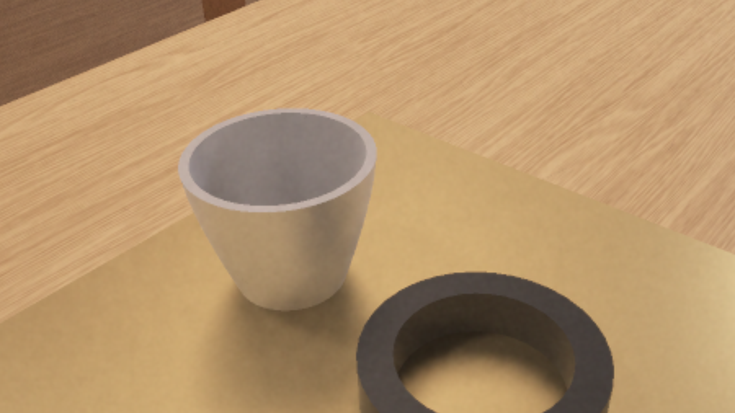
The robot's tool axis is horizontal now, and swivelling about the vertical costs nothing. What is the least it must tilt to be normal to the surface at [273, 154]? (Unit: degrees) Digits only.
12

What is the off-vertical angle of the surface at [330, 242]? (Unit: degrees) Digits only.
13

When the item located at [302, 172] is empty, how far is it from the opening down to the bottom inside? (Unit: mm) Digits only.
71

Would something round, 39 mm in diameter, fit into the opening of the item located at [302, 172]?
yes

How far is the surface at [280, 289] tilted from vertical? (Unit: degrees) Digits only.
17

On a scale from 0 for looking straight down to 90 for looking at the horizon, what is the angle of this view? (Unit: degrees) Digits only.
55

